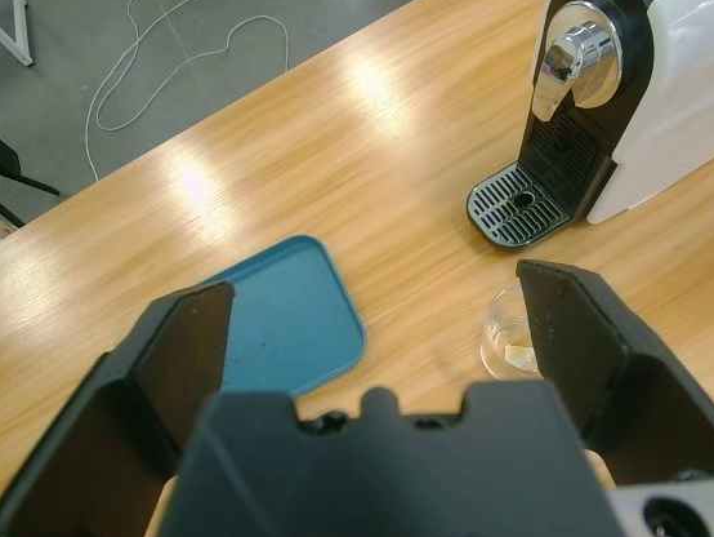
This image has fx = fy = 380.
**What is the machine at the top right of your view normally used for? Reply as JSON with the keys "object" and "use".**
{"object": "coffee machine", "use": "making coffee"}

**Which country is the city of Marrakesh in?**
Marrakesh is in Morocco.

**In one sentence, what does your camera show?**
A wooden table with a blue tray, a coffee machine and a clear glass on it, seen past the dark jaws of my gripper.

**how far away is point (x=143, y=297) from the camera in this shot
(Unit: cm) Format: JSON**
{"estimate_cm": 46.6}

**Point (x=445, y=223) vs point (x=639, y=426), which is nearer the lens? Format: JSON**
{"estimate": "point (x=639, y=426)"}

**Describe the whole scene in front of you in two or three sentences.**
I'm looking down at a light wooden table that holds a blue tray, a clear glass and a black and white coffee machine with a shiny metal lever. My dark gripper fills the lower part of the view. Beyond the table's edge is a grey floor with a white cable lying on it.

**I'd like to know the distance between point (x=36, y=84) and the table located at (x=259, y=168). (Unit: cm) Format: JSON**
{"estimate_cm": 239.7}

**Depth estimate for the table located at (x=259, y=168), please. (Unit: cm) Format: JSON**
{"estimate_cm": 51.1}

